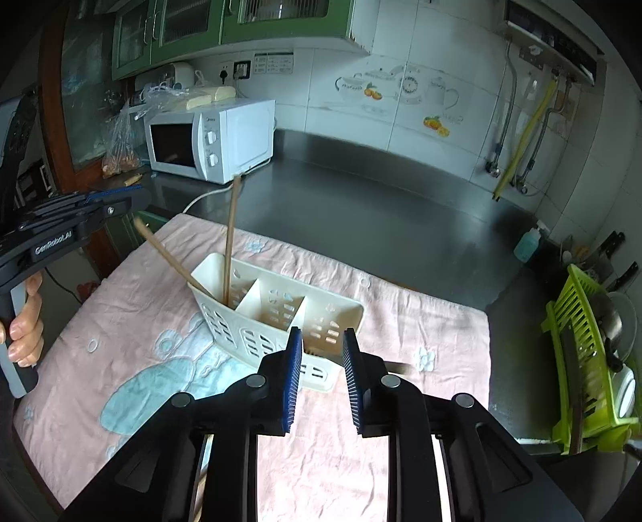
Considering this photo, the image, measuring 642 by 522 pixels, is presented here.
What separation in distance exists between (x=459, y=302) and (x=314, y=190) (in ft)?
1.749

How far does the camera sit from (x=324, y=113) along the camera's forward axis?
0.788 m

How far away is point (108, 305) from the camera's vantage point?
35.3 cm

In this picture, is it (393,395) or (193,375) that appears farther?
(193,375)

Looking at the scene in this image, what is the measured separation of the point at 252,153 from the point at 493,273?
0.866 metres

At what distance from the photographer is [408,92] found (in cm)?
63.4

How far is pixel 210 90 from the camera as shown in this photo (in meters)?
0.653

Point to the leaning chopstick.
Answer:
(169,257)

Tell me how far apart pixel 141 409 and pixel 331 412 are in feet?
0.928

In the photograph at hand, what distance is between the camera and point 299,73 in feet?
2.284

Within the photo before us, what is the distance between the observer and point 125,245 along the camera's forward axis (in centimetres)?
91.3

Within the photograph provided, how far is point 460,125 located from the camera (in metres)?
0.638

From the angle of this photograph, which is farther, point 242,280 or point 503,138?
point 503,138

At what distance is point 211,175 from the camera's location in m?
0.695

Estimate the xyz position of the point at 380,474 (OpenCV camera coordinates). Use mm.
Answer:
(79, 265, 238)

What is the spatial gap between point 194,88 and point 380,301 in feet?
3.301

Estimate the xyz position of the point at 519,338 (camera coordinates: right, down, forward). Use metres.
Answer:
(0.474, 0.154, 0.429)

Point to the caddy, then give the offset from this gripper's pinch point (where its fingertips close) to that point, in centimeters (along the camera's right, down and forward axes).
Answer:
(257,333), offset (-6.7, 2.7, 11.9)

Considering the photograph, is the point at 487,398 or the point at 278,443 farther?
the point at 487,398
